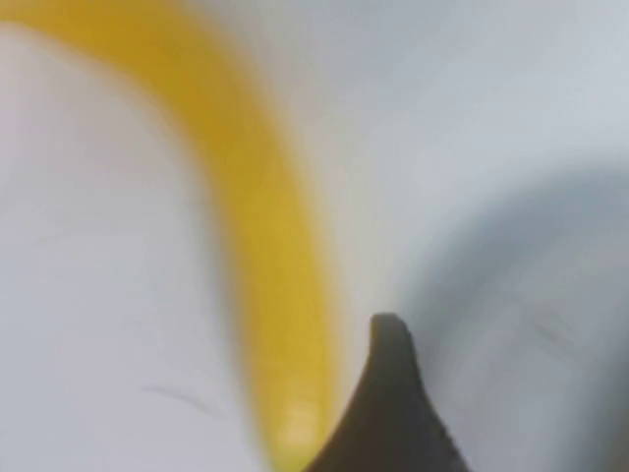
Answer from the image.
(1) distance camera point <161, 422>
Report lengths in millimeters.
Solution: 229mm
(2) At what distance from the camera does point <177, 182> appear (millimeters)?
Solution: 225mm
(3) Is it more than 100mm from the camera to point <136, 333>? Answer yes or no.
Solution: Yes
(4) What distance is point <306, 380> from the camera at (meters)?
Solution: 0.225m
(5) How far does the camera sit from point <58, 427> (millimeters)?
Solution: 231mm
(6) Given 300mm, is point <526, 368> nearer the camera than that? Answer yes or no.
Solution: Yes
